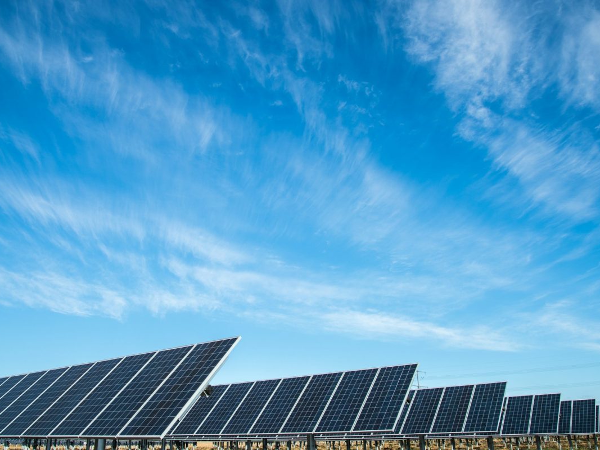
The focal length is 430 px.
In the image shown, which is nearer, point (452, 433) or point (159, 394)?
point (159, 394)

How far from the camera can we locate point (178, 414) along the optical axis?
18.5m

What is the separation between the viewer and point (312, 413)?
99.2ft

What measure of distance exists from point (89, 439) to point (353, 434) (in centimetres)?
1583

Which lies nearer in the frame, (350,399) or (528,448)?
(350,399)

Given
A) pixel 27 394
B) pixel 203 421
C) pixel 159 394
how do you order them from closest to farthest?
pixel 159 394
pixel 27 394
pixel 203 421

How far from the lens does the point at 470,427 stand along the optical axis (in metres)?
39.4

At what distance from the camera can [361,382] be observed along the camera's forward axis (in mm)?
31379

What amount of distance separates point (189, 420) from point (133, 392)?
19.8 m

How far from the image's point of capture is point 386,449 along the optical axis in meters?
66.8

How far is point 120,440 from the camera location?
844 inches

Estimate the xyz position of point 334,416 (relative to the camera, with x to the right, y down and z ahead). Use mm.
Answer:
(2222, 12582, 28271)

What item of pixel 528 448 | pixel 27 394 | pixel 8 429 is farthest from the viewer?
pixel 528 448

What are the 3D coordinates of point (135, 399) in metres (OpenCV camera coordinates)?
(-8.59, 9.22, 22.58)

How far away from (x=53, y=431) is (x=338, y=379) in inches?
766

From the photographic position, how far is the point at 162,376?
2372 cm

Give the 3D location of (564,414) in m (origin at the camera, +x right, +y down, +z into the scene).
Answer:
(33.18, 24.08, 54.90)

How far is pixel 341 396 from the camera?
101ft

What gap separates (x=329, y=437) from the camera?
32897mm

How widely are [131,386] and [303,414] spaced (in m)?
12.3

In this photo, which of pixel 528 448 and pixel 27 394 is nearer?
pixel 27 394

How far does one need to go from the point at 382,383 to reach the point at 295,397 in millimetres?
8145

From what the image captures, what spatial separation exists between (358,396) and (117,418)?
15.5 metres
